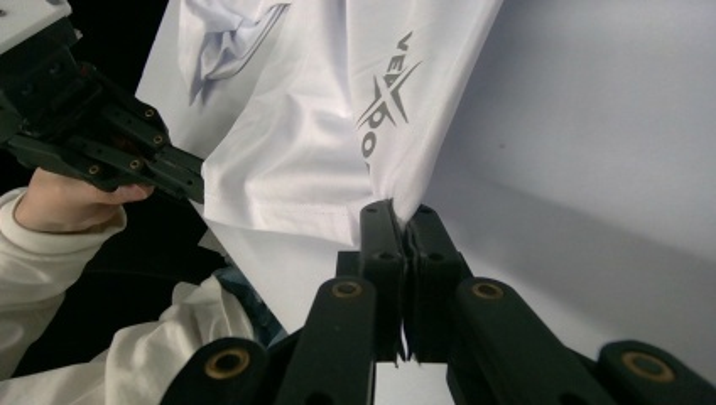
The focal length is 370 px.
**Question:** From the viewpoint of this shot, is the spot at (625, 282) under 20 centimeters away? Format: JSON
**Answer:** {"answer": true}

**Question:** What's the straight distance from the spot at (534, 107) over to the spot at (132, 338), in centimetres? Format: JSON
**Answer:** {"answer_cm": 38}

**Question:** Need to know if the spot at (132, 338) is further from the camera than the spot at (65, 179). Format: JSON
**Answer:** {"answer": true}

**Question:** Guess how far the spot at (661, 58) is from the lens. Report lengths in centimetres. Format: JSON
**Answer:** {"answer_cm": 10}

**Question:** What depth would a depth sensor at the camera report for the spot at (659, 171), in centimetres? Format: JSON
**Answer:** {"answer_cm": 9}

**Question:** how far away is the spot at (201, 194) from the camera in this shot
Report lengths in centimetres. Format: JSON
**Answer:** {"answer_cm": 22}

**Question:** Depth of the spot at (534, 107) from the viewer, in centimetres? Format: JSON
**Answer:** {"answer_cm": 12}

**Question:** How far off is the spot at (625, 282) from the spot at (659, 171), in centimetres? Format: JSON
**Answer:** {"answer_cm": 3}

